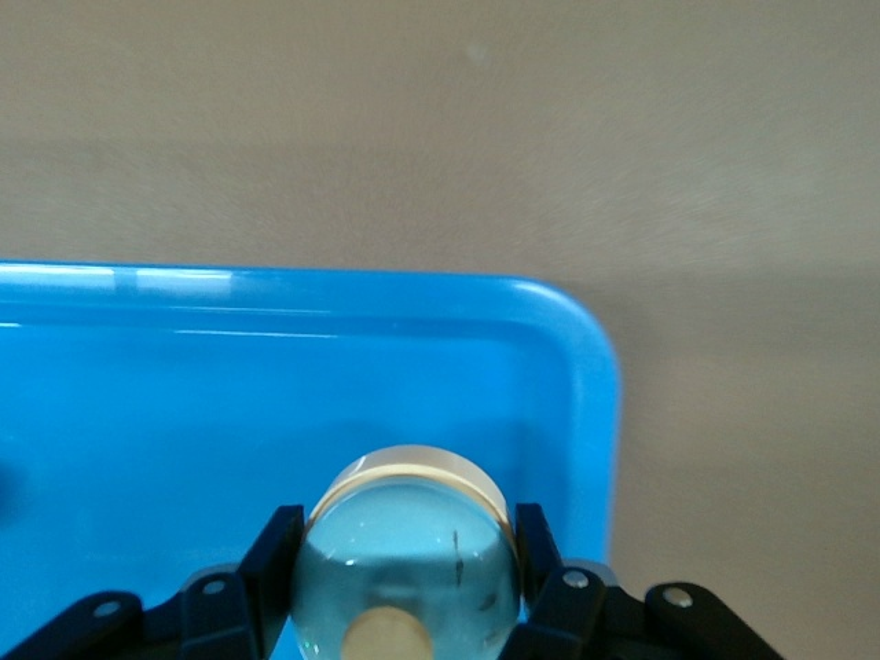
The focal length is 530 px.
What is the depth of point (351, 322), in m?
0.186
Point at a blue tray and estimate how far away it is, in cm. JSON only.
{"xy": [206, 385], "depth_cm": 19.6}
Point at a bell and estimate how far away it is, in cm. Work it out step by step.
Pixel: (407, 558)
Edge pixels: (299, 552), (517, 552)
Span in pixels = 517 - 299 = 218 px
Real span ≈ 5.4 cm
Depth = focal length × real span / span in pixels = 530 × 5.4 / 218 = 13.1 cm
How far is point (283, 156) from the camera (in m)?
0.187
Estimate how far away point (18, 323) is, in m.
0.194
